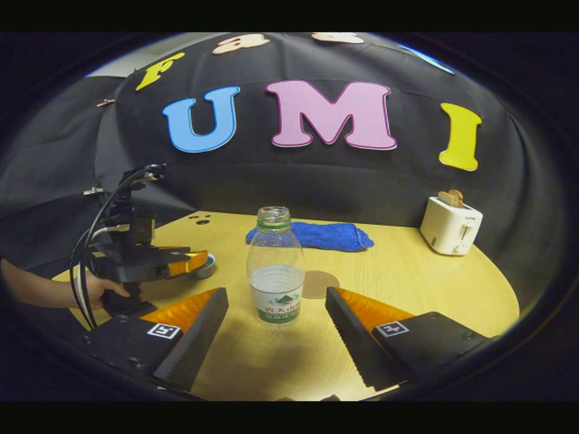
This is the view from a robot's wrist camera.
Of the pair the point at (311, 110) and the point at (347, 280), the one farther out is the point at (311, 110).
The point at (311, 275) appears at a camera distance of 37 centimeters.
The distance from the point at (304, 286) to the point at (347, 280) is 9 centimeters.
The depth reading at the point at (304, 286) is 33 centimeters.
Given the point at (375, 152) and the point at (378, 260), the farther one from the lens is the point at (375, 152).
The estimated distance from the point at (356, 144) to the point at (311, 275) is 45 centimeters.
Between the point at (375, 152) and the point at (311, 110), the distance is 24 centimeters.
